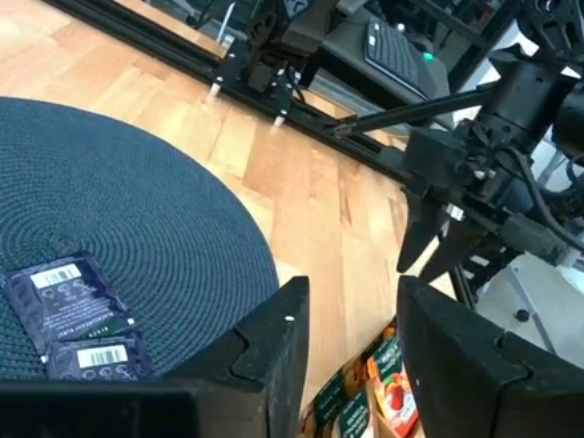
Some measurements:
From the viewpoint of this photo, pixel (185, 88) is 24.8in away.
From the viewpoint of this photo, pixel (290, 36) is 23.6in away.
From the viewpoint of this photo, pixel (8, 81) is 18.2in away.
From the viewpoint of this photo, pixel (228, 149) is 22.5in away.
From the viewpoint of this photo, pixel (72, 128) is 18.0in away.
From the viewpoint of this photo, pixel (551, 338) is 95.0in away.
